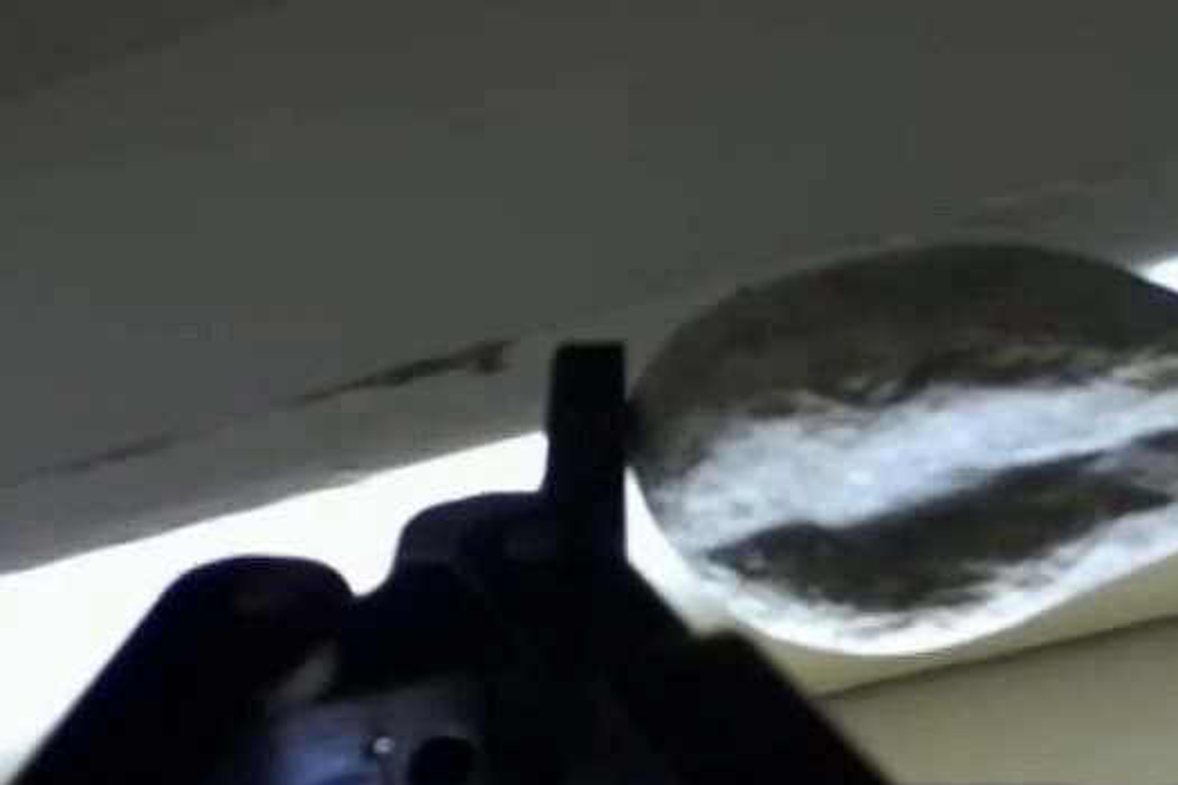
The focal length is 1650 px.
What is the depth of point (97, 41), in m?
0.379
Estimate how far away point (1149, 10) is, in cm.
23.2
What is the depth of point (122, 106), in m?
0.340
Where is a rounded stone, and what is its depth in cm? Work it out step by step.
Location: (961, 425)
Edge pixels: (923, 246), (1017, 623)
Apparent size = √((1017 − 923)² + (623 − 246)²) = 389 px
Actual size ≈ 3.7 cm
Distance from the camera = focal length × actual size ÷ apparent size = 1650 × 3.7 ÷ 389 = 15.7 cm
